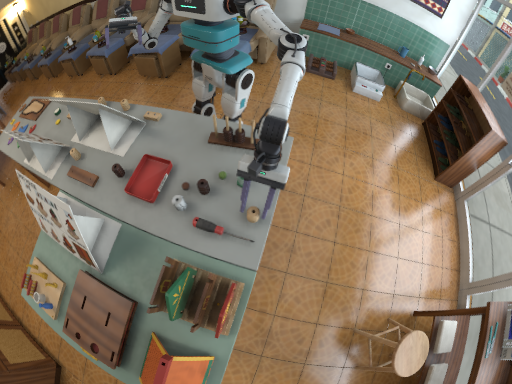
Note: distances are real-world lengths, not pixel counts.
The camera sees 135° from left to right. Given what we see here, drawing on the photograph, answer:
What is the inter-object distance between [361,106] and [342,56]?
34.67 inches

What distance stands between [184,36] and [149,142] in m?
0.547

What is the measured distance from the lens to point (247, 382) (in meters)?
1.031

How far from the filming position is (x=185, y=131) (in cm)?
84.4

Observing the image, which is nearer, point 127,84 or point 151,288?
point 151,288

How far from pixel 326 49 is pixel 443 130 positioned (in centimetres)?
181.7

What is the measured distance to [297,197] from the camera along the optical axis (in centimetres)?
163.0

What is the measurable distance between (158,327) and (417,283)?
6.131 ft

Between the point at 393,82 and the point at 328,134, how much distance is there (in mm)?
1718

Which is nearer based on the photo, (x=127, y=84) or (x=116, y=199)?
(x=116, y=199)

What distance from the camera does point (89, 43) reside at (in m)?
2.199

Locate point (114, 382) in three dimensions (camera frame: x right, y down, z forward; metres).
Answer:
(-1.032, 1.389, 0.899)

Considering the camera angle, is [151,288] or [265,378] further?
[265,378]

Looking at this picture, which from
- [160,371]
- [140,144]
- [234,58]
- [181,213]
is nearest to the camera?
[160,371]

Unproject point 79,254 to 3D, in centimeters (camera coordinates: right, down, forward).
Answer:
(-60.5, 21.4, 55.1)

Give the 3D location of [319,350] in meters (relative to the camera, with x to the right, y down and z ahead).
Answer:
(0.426, 1.064, 1.145)

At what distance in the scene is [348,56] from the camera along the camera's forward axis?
236.3 cm

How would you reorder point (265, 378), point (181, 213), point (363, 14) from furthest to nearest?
1. point (363, 14)
2. point (265, 378)
3. point (181, 213)

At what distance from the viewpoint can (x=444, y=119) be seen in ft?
6.079

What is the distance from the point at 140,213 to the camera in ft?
2.232

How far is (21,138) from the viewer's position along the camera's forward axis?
513 millimetres

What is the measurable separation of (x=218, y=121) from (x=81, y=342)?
0.996 meters

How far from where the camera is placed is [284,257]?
4.684 feet
